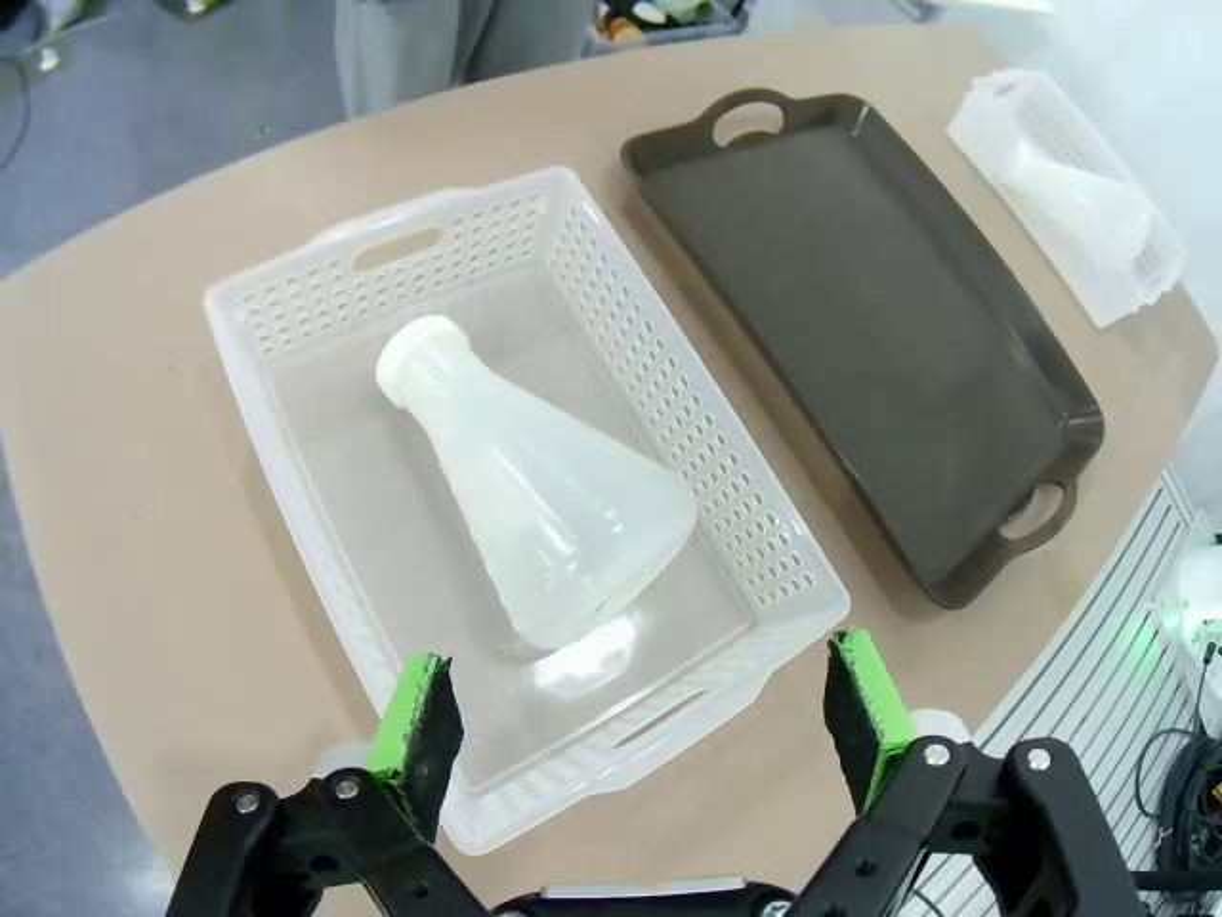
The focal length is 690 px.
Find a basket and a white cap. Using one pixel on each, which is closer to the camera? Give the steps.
Basket: pixel (520, 258), depth ≈ 41.3 cm
White cap: pixel (430, 333), depth ≈ 33.8 cm
Compare the depths: 33.8 < 41.3
Closer: white cap
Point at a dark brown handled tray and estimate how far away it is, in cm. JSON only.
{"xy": [871, 295], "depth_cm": 49.2}
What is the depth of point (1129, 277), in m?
0.513
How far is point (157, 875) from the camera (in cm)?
88.4
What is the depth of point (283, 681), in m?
0.315
